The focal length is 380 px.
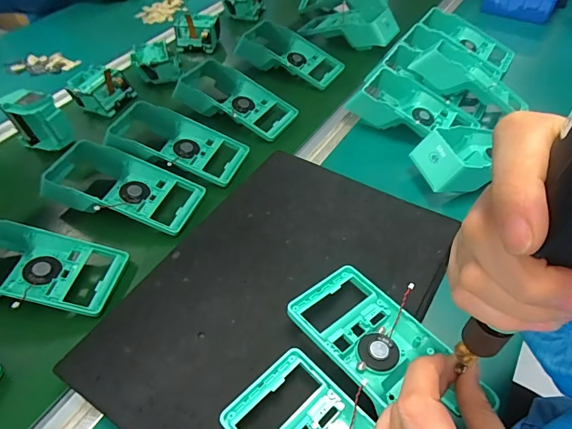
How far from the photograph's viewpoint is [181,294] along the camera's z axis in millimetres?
376

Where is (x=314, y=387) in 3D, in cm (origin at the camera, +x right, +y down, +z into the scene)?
(2.3, 13.7, 28.9)

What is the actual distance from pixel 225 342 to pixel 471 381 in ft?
0.68

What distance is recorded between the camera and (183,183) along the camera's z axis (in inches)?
20.13

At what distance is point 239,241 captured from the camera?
0.41 metres

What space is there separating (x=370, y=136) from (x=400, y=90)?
0.09m

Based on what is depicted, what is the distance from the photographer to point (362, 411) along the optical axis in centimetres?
26.7

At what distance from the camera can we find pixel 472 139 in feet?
1.65

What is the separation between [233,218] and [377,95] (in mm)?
336

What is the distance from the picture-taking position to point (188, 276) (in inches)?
15.31

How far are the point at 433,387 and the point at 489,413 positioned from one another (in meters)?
0.06

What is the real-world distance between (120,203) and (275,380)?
0.30m

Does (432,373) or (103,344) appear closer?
(432,373)

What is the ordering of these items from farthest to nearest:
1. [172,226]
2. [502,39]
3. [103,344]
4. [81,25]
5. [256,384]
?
[81,25] → [502,39] → [172,226] → [103,344] → [256,384]

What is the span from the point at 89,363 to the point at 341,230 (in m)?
0.27

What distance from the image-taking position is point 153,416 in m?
0.30

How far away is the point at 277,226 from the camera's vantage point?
0.43 m

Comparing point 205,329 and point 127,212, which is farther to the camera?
point 127,212

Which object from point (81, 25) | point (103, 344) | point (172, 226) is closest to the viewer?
point (103, 344)

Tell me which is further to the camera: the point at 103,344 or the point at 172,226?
the point at 172,226

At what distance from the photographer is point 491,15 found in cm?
81.2

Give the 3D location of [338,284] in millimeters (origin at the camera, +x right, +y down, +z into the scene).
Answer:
(49, 65, 344)

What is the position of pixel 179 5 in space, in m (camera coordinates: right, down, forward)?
(-0.224, -0.444, 0.901)
